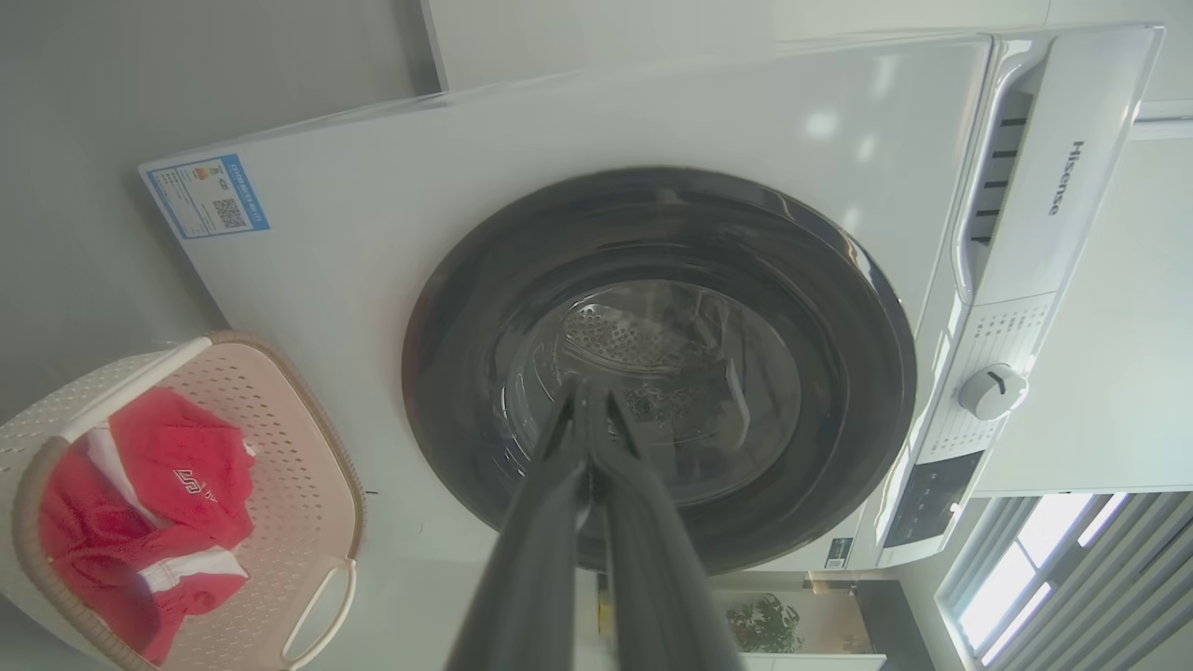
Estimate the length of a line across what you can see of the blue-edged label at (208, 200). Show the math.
Physical size ≈ 6.7 cm
Endpoints: (200, 161), (215, 234)
Size in pixels = sqrt((215 - 200)^2 + (234 - 161)^2) = 75 px
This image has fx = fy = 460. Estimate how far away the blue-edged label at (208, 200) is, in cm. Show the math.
Depth = focal length * physical size / size in pixels = 460 * 6.7 / 75 = 41.1 cm
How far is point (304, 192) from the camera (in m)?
0.390
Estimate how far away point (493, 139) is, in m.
0.346
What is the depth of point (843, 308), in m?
0.361
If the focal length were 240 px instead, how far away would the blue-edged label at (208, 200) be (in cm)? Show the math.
Depth = focal length * physical size / size in pixels = 240 * 6.7 / 75 = 21.4 cm
